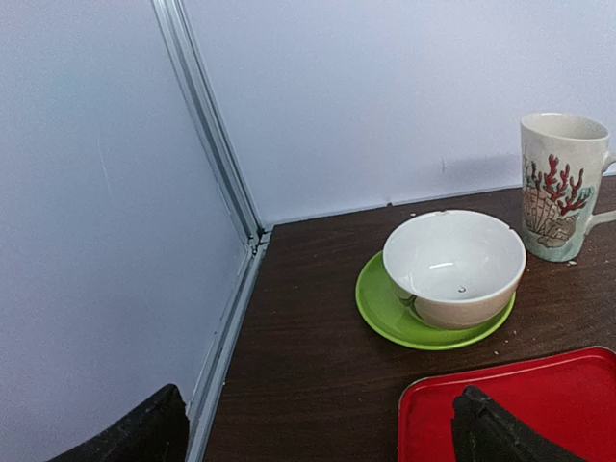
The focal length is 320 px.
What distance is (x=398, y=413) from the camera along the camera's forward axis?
20.4 centimetres

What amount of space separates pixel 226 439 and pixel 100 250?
18.3 centimetres

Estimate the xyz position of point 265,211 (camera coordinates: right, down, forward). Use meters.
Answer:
(-0.082, -0.047, 0.517)

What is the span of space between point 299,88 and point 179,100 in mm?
161

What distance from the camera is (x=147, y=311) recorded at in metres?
0.265

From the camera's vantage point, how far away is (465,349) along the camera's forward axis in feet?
0.780

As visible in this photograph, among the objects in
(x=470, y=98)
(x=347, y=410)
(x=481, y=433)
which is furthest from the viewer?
(x=470, y=98)

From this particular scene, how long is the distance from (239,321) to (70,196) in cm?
21.2

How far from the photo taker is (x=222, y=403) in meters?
0.251

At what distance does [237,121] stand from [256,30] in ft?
0.444

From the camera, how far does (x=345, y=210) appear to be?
0.501m

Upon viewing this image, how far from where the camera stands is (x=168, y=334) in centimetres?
28.5

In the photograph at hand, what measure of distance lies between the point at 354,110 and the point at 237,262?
0.272 meters

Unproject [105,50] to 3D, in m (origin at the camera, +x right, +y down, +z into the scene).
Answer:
(-0.206, -0.186, 0.233)

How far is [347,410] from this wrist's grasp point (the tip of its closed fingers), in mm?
153

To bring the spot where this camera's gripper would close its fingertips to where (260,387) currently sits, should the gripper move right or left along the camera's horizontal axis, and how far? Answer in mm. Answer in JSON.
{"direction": "left", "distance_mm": 49}

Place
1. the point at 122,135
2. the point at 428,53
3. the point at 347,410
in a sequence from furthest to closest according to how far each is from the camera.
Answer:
the point at 428,53 > the point at 122,135 > the point at 347,410

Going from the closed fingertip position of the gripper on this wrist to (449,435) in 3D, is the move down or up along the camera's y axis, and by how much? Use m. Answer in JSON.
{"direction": "down", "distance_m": 0.082}

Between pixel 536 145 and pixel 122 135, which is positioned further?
pixel 122 135

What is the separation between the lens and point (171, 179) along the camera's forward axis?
339 mm

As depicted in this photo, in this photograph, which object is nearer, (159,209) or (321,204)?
(159,209)

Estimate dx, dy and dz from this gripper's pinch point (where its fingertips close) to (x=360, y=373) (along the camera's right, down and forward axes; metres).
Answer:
(0.035, 0.056, 0.155)

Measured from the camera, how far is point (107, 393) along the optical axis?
19.2cm

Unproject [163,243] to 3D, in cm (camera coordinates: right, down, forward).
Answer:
(-15.7, 0.3, 30.8)

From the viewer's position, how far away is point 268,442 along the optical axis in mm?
213

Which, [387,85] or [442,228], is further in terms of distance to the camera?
[387,85]

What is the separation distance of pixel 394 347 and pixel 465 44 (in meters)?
0.385
